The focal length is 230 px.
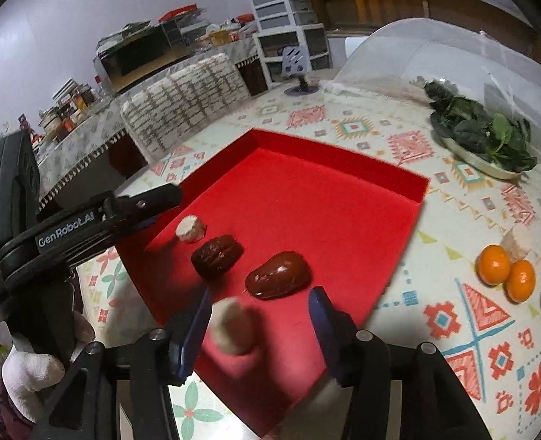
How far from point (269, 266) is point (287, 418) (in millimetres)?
110

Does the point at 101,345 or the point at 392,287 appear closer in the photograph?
the point at 101,345

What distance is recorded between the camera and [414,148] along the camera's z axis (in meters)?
0.255

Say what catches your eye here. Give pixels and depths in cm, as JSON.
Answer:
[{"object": "blurred pale chunk", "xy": [233, 326], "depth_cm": 13.4}]

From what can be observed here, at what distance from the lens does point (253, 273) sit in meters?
0.161

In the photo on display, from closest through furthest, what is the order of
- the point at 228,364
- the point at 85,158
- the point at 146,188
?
the point at 228,364 → the point at 146,188 → the point at 85,158

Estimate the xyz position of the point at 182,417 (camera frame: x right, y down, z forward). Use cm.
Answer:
(-6.5, 14.9, 11.4)

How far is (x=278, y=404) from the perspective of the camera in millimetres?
114

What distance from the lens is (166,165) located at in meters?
0.368

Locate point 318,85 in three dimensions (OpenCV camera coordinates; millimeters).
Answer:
(118, -321, 469)

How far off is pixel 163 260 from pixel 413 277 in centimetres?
23.8

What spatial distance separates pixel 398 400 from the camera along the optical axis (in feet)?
0.319

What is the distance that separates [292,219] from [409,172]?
123 millimetres

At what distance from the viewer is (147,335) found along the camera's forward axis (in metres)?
0.067

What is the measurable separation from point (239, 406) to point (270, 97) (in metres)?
0.542

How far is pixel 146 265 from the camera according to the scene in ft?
0.724

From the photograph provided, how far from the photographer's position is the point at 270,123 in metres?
0.372

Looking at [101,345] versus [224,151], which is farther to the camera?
[224,151]
